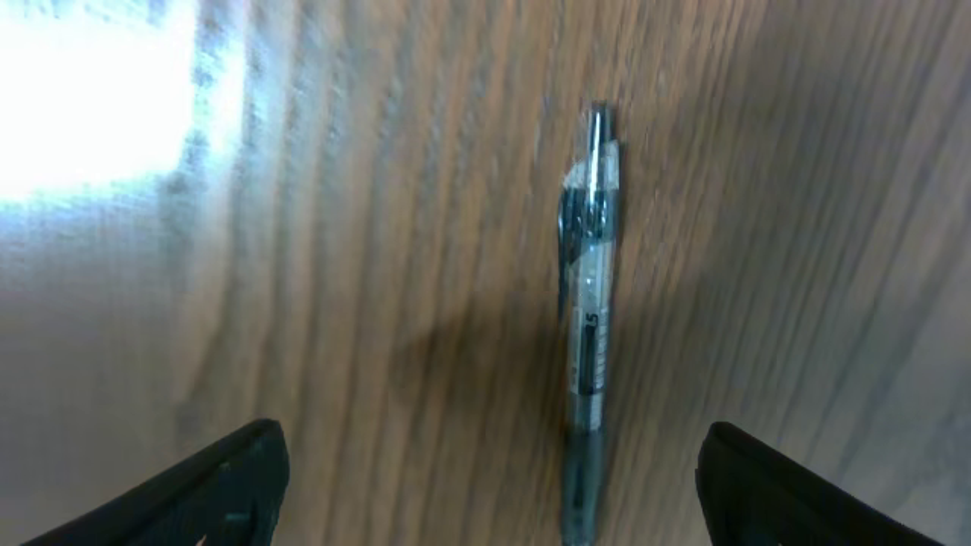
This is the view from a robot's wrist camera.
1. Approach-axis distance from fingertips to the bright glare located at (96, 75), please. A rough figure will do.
Roughly 0.05 m ahead of the tips.
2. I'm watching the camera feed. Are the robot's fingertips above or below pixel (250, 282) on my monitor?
In the image, the robot's fingertips are below pixel (250, 282).
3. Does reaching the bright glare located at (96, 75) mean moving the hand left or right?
I'd say left.
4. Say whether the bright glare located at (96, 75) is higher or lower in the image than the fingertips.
The bright glare located at (96, 75) is higher in the image.
